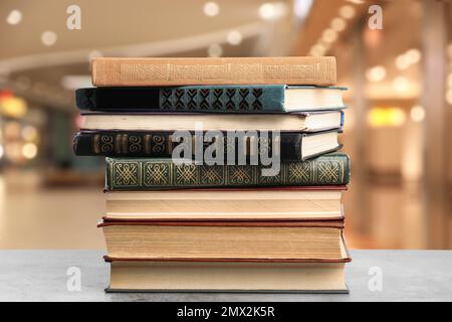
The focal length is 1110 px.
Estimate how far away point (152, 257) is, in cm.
92.9
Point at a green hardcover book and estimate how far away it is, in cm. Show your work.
Location: (222, 173)
Edge pixels: (105, 175), (349, 171)
Size in pixels = √((349 − 105)² + (175 − 171)²) = 244 px
True size ≈ 20.5 cm
Distance from the camera = focal length × true size ÷ size in pixels = 1110 × 20.5 ÷ 244 = 93.3 cm
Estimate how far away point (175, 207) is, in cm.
93.4
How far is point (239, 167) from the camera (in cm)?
93.5
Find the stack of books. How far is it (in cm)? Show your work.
Location: (219, 172)
Edge pixels: (76, 102), (342, 224)
Size in pixels = √((342 − 76)² + (224 − 102)²) = 293 px
True size ≈ 24.6 cm
Distance from the camera = focal length × true size ÷ size in pixels = 1110 × 24.6 ÷ 293 = 93.2 cm
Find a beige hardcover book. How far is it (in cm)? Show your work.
Location: (224, 240)
Edge pixels: (105, 238), (341, 240)
Size in pixels = √((341 − 105)² + (240 − 238)²) = 236 px
True size ≈ 19.7 cm
Distance from the camera = focal length × true size ÷ size in pixels = 1110 × 19.7 ÷ 236 = 92.7 cm
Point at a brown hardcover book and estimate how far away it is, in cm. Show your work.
Location: (228, 274)
Edge pixels: (111, 276), (345, 276)
Size in pixels = 345 − 111 = 234 px
True size ≈ 19.8 cm
Distance from the camera = focal length × true size ÷ size in pixels = 1110 × 19.8 ÷ 234 = 93.9 cm
